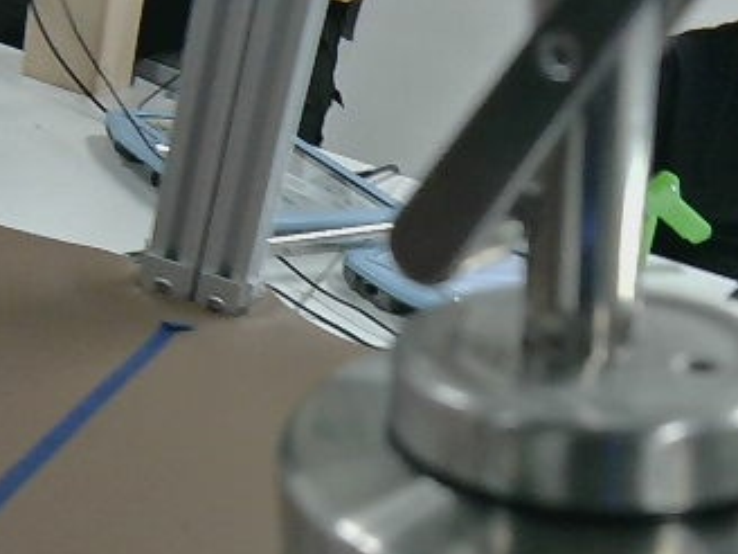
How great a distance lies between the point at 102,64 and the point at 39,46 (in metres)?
0.075

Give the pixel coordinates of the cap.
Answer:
[597,494]

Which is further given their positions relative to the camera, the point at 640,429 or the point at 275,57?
the point at 275,57

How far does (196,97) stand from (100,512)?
0.236 m

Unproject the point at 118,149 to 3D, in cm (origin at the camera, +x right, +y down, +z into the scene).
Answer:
(-26.0, -13.1, 112.3)

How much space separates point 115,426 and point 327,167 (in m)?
0.709

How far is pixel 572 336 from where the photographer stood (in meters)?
0.189

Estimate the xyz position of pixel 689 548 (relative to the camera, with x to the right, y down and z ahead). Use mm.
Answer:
(53, 45, 167)

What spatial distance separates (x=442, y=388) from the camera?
0.606 feet

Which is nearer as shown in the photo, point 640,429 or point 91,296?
point 640,429

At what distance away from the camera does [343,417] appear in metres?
0.211

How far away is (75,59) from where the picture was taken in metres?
1.271

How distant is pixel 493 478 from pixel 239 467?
331 mm

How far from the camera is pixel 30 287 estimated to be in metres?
0.602

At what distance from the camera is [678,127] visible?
5.007 ft

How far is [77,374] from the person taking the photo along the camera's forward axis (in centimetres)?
53.2

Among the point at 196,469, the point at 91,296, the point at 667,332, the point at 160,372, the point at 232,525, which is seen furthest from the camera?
the point at 91,296

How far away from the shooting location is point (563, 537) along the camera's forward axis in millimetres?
170
